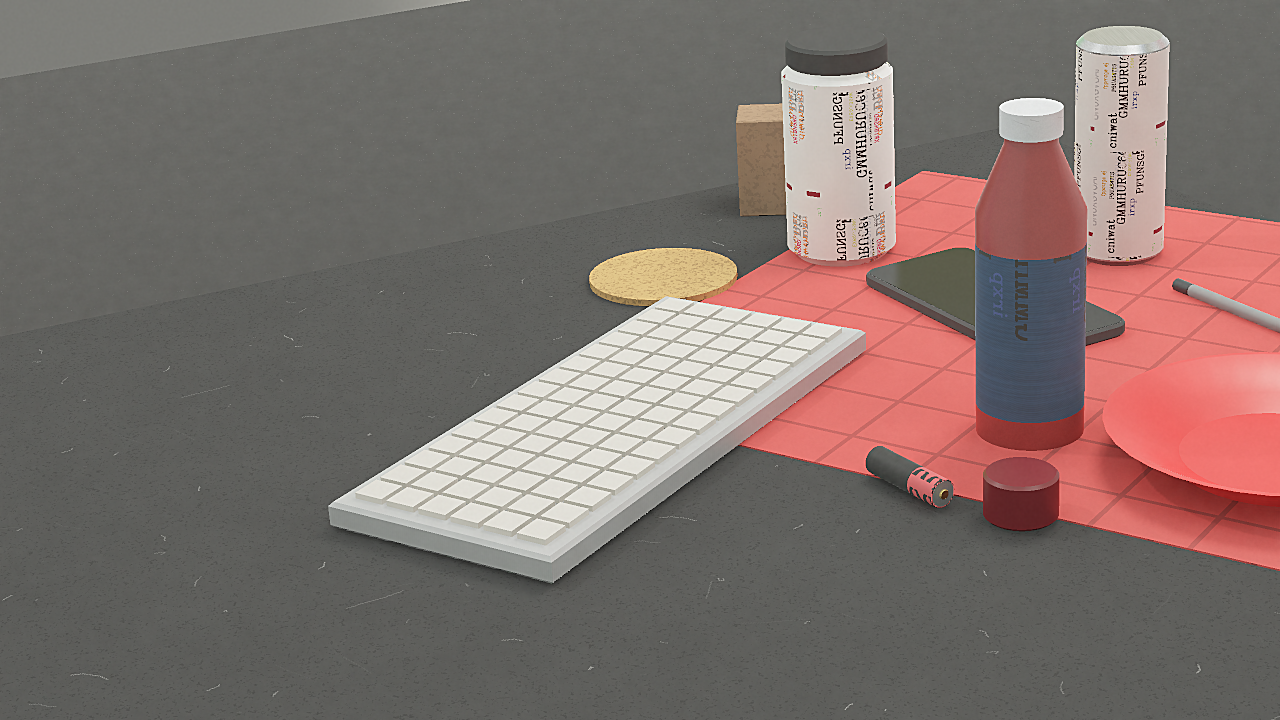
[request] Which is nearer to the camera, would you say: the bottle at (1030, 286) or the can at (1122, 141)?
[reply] The bottle
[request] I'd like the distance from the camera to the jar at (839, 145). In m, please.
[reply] Approx. 1.35 m
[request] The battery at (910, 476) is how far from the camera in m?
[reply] Approx. 1.09 m
